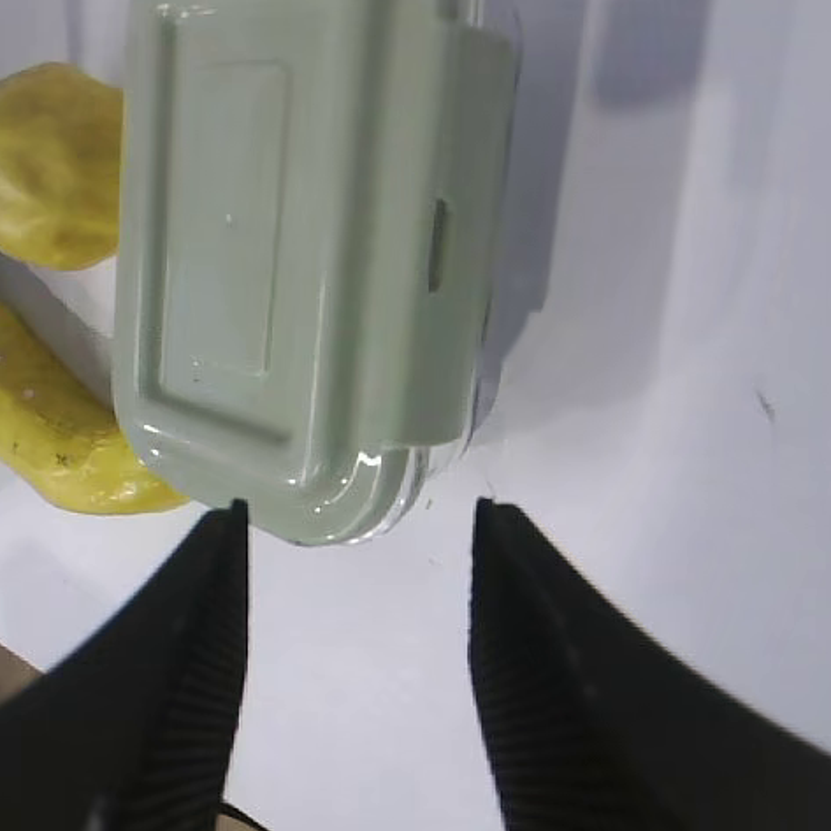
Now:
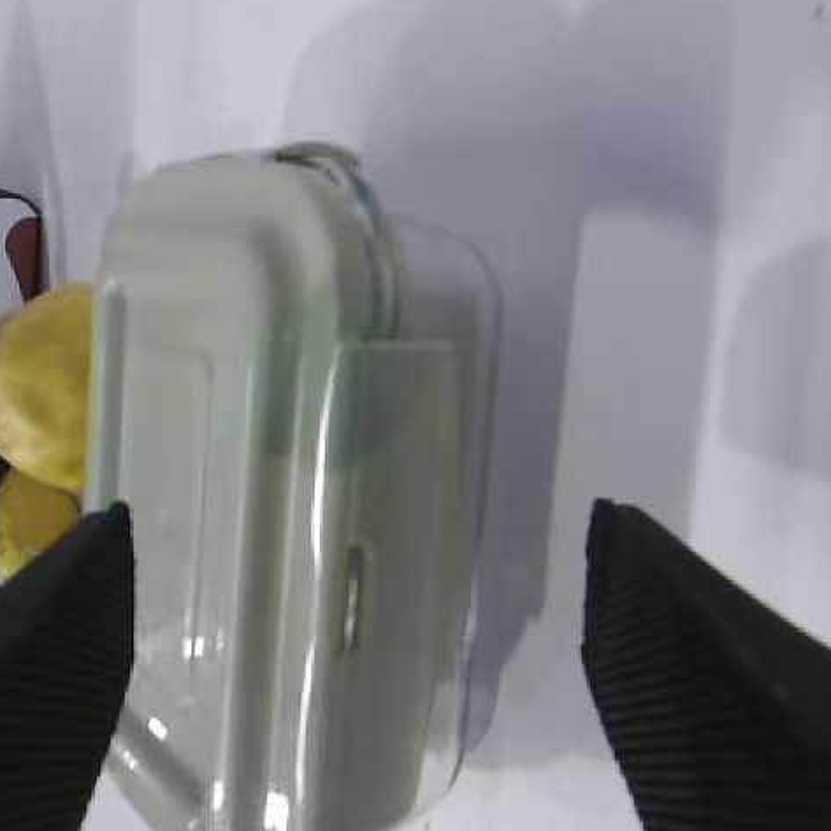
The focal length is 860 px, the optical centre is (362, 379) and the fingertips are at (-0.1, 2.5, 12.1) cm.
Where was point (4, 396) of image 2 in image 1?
out of view
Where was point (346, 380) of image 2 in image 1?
[442, 51]
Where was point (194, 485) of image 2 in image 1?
[270, 182]
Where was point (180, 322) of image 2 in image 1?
[248, 33]
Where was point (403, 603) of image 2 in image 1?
[469, 257]
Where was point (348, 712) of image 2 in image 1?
[431, 340]
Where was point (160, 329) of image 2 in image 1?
[223, 45]
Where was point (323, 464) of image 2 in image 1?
[420, 124]
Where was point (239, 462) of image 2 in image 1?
[333, 141]
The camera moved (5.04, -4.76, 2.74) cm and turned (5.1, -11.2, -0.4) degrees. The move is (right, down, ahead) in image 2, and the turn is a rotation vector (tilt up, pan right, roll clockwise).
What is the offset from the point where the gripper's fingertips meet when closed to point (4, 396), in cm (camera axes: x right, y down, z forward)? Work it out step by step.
Same point in image 1: out of view, so can't triangulate
Depth ≈ 26.1 cm
Right of the camera = (x − centre x) × depth ÷ focal length = (4 − 362) × 26.1 ÷ 860 = -10.9 cm
Down from the camera = (y − centre y) × depth ÷ focal length = (396 − 379) × 26.1 ÷ 860 = 0.5 cm
Offset = (right, down, depth) − fingertips = (-10.9, 0.5, 26.1) − (-0.1, 2.5, 12.1) = (-10.8, -2.0, 14.0) cm
If I closed now, would that point be between the fingertips? no
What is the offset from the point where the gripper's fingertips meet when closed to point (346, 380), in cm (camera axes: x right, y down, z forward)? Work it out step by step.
Same point in image 1: (442, 51)
Lens distortion: small
Without the rotation = (442, 51) rotated by (-5.1, 11.2, 0.4) degrees = (614, 127)
Parallax in x = 614 − 346 = 268 px
Pixels from centre = 614 − 362 = 252 px
Depth = (focal length × move right − pixels from centre × move ahead) ÷ parallax = (860 × 5.04 − 252 × 2.74) ÷ 268 = (4334.4 − 690.48) ÷ 268 = 3643.92 ÷ 268 = 13.6 cm
Right of the camera = (x − centre x) × depth ÷ focal length = (346 − 362) × 13.6 ÷ 860 = -0.3 cm
Down from the camera = (y − centre y) × depth ÷ focal length = (380 − 379) × 13.6 ÷ 860 = 0.0 cm
Offset = (right, down, depth) − fingertips = (-0.3, 0.0, 13.6) − (-0.1, 2.5, 12.1) = (-0.2, -2.5, 1.5) cm
If I closed now, would that point be between the fingertips? no
